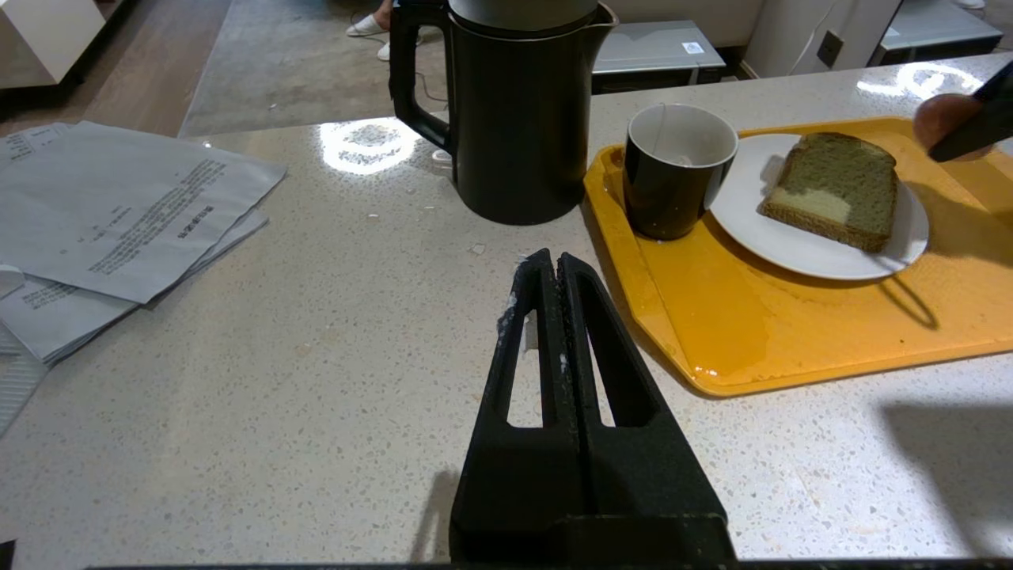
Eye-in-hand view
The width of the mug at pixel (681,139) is 0.084 m.
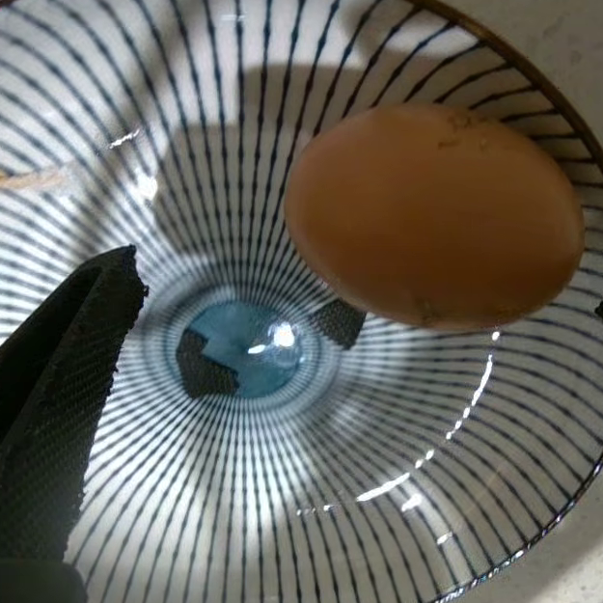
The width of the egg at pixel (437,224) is 0.041 m.
